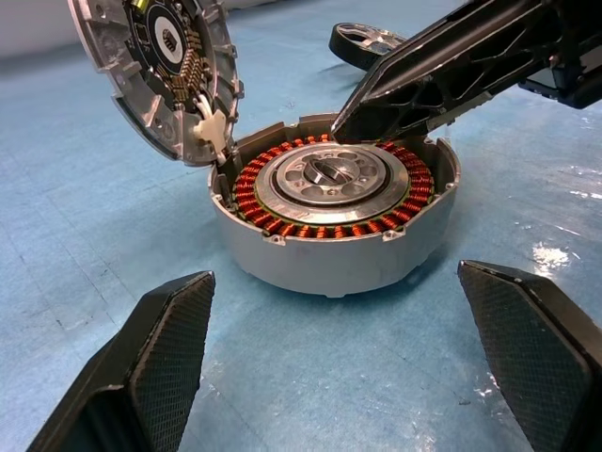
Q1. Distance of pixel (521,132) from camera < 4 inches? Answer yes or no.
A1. No.

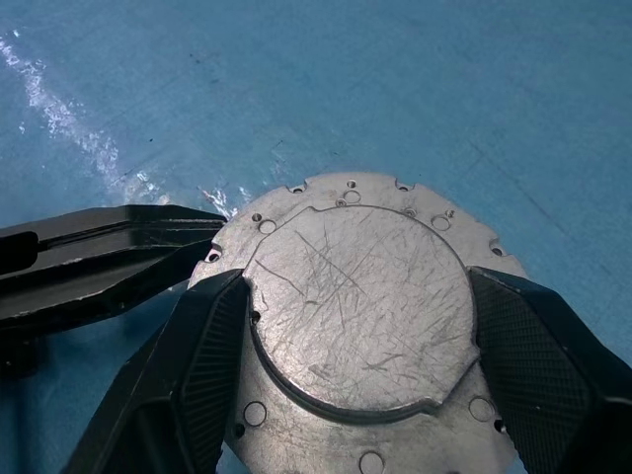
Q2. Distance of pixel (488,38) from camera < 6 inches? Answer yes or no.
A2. No.

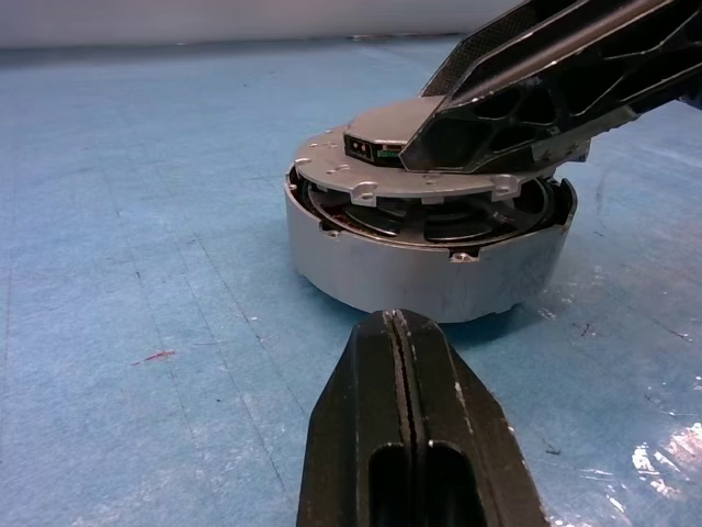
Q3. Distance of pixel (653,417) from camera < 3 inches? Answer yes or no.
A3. No.

